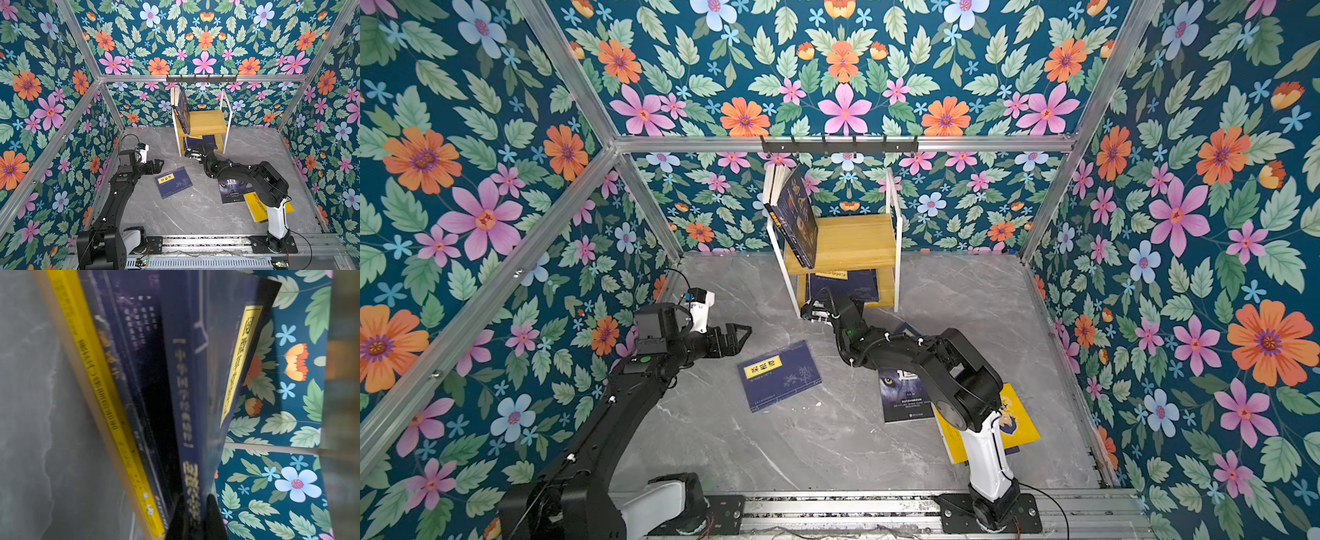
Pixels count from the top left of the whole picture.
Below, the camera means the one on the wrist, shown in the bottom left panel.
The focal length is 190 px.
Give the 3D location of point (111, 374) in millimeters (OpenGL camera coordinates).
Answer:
(-42, 18, -120)

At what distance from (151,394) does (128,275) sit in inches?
2.79

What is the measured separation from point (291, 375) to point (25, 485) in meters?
0.374

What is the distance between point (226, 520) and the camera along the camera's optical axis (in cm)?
53.0

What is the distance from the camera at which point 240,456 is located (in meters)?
0.435

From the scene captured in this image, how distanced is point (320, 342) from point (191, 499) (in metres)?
0.341

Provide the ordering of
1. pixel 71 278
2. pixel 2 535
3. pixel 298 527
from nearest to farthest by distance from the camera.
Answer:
pixel 71 278
pixel 2 535
pixel 298 527

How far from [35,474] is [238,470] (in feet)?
1.341

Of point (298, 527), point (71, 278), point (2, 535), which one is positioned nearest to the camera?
point (71, 278)

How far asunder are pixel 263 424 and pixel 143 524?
0.974 ft

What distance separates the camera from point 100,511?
0.596 ft

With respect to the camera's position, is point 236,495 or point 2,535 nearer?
point 2,535

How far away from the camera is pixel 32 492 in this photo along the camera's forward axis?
136mm

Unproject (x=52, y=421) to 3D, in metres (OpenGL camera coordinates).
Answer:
(-0.091, -0.011, -0.145)

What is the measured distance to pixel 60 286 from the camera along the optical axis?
10.3cm

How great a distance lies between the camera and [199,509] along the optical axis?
74mm

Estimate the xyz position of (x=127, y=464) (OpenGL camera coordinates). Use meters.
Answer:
(-0.040, -0.043, -0.151)

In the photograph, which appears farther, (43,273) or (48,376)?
(48,376)

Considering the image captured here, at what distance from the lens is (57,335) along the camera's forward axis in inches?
5.69

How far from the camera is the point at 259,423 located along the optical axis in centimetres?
38.6

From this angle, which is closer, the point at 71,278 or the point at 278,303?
the point at 71,278

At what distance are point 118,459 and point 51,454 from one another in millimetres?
46

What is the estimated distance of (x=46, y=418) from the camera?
5.57 inches
